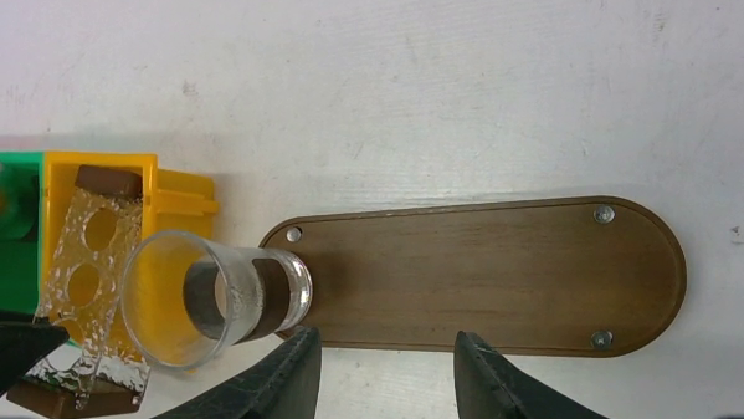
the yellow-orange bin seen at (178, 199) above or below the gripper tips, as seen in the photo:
above
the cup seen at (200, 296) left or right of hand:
left
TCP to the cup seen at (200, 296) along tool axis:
0.132 meters
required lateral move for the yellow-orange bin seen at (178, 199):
left
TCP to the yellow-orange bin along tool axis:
0.218 meters
